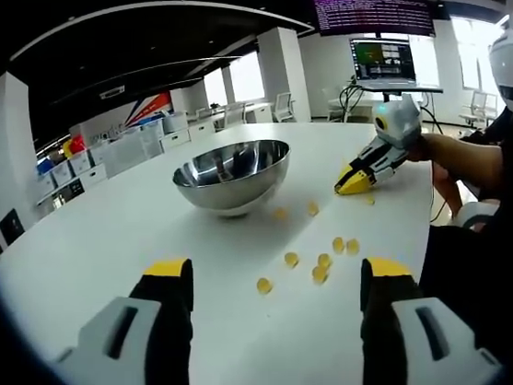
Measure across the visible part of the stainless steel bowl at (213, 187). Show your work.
True size: about 15.3 cm
Edge pixels: (183, 196), (287, 164)
Size in the image = sqrt((287 - 183)^2 + (196 - 164)^2) = 109 px
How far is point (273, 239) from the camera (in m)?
0.249
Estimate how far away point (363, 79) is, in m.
0.804
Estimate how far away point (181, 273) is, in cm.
8.5
